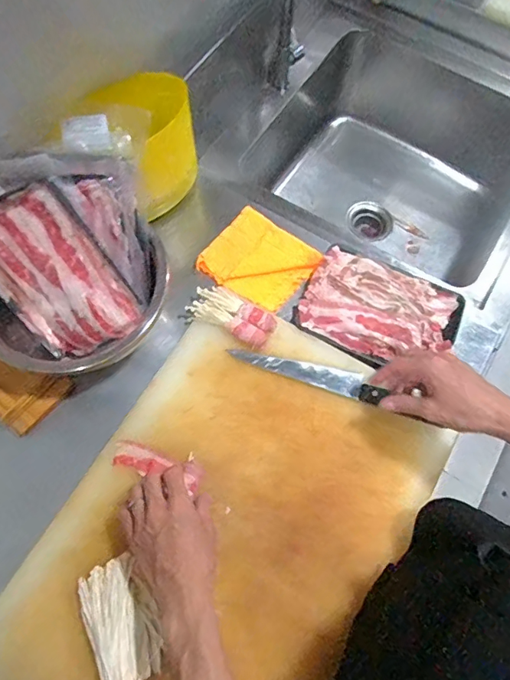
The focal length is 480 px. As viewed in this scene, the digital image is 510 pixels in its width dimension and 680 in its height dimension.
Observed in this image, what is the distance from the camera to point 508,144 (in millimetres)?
1081

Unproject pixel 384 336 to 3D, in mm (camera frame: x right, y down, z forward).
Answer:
(183, -5, 677)

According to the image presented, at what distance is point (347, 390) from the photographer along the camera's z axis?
0.64 metres

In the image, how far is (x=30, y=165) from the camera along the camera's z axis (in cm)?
53.1

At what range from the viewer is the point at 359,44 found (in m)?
1.08

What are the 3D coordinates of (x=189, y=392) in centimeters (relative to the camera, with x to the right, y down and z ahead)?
(-8.9, 7.1, 64.8)

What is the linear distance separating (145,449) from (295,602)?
0.851ft

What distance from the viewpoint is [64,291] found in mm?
606

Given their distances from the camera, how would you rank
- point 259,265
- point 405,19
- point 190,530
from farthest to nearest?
point 405,19
point 259,265
point 190,530

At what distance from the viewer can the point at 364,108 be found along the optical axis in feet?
3.93

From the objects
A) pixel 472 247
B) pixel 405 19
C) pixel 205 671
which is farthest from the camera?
pixel 472 247

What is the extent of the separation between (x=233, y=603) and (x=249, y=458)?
16.9cm

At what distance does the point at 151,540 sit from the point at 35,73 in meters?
0.68

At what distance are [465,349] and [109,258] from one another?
522 mm

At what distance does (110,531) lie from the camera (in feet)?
1.94

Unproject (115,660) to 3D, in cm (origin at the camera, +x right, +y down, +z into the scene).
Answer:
(-14.6, 33.5, 49.7)

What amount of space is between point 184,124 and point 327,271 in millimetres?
299

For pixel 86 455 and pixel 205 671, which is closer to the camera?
pixel 205 671

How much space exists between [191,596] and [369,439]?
0.30m

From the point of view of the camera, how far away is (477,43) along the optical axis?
998 millimetres

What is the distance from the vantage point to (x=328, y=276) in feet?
2.31

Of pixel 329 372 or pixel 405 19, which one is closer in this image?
pixel 329 372
